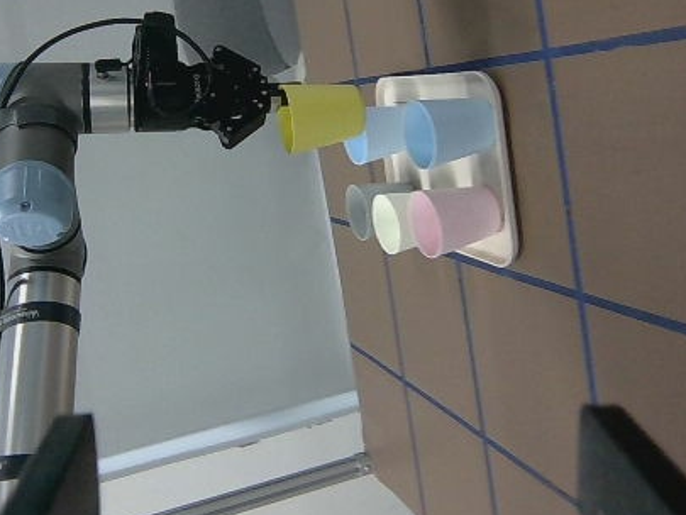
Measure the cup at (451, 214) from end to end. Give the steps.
Actual size ~ 9.9 cm
Edges: (412, 228), (497, 200)
Size in pixels = sqrt((497 - 412)**2 + (228 - 200)**2) = 89 px
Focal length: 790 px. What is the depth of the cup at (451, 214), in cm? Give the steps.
Depth = focal length * actual size / size in pixels = 790 * 9.9 / 89 = 87.9 cm
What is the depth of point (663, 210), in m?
0.643
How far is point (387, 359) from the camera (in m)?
1.294
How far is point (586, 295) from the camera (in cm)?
75.9
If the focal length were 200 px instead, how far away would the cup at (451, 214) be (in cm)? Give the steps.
Depth = focal length * actual size / size in pixels = 200 * 9.9 / 89 = 22.2 cm
